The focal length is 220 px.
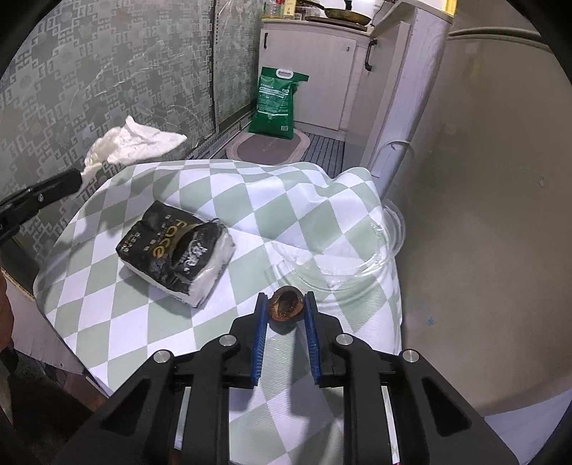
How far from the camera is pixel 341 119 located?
113.7 cm

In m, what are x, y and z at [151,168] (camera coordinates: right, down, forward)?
(-0.141, -0.077, 0.192)

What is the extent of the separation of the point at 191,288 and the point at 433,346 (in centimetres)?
20.5

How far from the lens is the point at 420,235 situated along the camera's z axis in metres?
0.253

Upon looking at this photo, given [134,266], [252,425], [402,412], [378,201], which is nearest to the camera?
[402,412]

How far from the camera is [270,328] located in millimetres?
119

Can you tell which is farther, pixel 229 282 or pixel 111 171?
pixel 111 171

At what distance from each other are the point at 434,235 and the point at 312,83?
118.2 centimetres

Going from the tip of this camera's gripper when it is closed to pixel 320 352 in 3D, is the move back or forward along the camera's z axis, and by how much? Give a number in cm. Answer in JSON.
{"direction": "back", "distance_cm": 5.4}

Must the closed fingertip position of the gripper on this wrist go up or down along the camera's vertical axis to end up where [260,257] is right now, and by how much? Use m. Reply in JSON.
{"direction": "up", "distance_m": 0.025}

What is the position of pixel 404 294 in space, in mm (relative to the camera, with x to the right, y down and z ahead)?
(155, 69, 248)

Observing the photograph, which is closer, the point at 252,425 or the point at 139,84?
the point at 252,425

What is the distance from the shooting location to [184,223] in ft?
0.427

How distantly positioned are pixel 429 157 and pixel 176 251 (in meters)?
0.328

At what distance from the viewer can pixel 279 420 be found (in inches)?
3.15

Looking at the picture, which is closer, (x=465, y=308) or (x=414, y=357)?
(x=414, y=357)

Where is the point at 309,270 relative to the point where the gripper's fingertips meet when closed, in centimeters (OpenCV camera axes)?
(1.5, -1.7, 1.3)

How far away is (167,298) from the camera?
124 millimetres

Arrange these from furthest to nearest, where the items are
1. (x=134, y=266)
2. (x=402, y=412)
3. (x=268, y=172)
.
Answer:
(x=268, y=172) → (x=134, y=266) → (x=402, y=412)

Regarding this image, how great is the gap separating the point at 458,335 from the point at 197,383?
0.603 ft

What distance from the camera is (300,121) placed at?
1.214m

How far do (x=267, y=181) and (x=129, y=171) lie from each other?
0.159m

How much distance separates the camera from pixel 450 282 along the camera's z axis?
0.162 metres

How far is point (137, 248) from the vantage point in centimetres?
12.0

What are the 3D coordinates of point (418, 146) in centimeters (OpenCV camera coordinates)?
(22.1, -15.6, 28.9)

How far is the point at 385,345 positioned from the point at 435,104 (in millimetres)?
339

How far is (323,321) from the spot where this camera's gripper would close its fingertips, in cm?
3.9
